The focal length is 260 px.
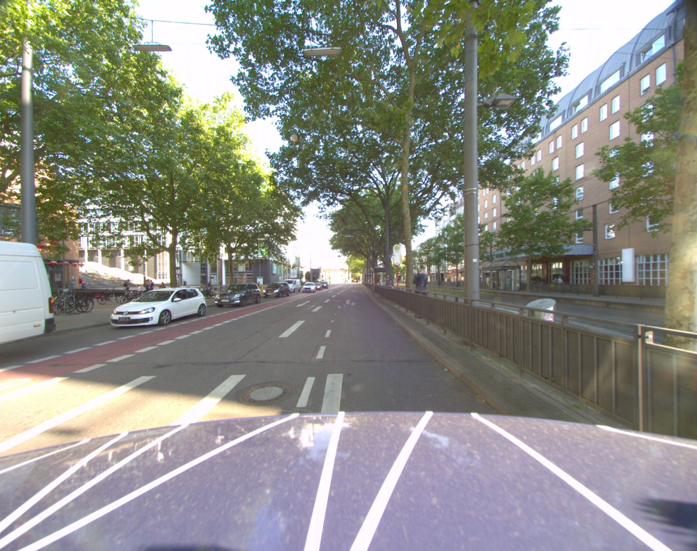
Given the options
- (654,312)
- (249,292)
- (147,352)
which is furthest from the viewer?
(249,292)

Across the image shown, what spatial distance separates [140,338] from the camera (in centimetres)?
811

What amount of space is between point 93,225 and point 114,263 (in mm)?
51111

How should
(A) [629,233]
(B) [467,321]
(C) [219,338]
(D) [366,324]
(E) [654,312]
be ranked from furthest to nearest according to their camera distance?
(A) [629,233], (E) [654,312], (D) [366,324], (C) [219,338], (B) [467,321]

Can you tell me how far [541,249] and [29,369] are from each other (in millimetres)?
33623

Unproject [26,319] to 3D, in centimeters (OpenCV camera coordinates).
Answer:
(-716, 99, 553)

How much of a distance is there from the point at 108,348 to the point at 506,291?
1159 inches

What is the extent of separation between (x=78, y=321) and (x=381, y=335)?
1308 centimetres

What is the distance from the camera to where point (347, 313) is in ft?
42.2

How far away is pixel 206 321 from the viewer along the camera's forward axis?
1135cm

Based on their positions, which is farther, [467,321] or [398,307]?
[398,307]

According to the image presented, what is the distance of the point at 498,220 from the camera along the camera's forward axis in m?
52.9

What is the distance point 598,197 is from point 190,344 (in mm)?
43473

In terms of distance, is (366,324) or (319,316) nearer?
(366,324)

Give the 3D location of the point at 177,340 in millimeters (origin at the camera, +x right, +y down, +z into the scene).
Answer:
(-5277, 2002, 7730)

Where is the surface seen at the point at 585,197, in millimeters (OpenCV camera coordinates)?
(29406, -9592, 33524)

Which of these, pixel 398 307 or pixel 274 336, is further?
pixel 398 307

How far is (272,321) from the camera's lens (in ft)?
35.7

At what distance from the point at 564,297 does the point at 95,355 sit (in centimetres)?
2393

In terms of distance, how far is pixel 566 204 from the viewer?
21980mm

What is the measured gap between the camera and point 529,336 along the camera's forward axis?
3275 mm

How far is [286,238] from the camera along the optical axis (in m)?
32.3

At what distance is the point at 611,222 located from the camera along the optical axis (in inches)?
1190
